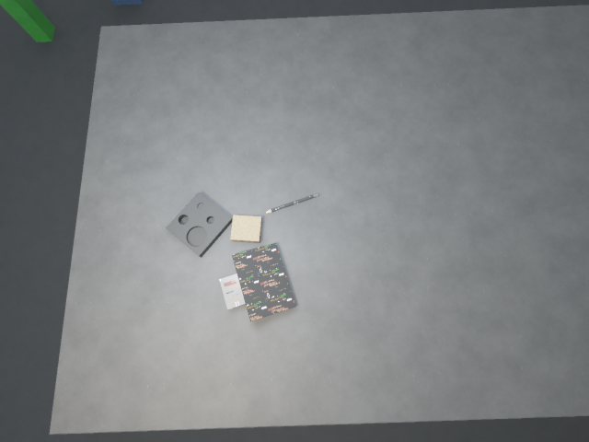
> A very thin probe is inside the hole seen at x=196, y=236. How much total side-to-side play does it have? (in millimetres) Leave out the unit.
48
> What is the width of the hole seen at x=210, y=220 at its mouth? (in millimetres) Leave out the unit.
18
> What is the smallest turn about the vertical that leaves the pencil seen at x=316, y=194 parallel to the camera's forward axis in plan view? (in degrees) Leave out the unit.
74
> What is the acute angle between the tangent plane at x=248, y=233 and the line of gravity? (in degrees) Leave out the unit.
90
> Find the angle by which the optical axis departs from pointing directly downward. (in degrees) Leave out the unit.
15
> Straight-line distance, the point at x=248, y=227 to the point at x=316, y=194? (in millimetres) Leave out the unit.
175
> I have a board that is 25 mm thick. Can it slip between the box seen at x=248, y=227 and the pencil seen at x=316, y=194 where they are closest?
no
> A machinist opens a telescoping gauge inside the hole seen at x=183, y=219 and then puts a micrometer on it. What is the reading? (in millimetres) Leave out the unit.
24
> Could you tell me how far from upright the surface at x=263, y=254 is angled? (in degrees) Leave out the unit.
78
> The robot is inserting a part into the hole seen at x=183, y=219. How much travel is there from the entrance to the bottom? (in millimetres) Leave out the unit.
19
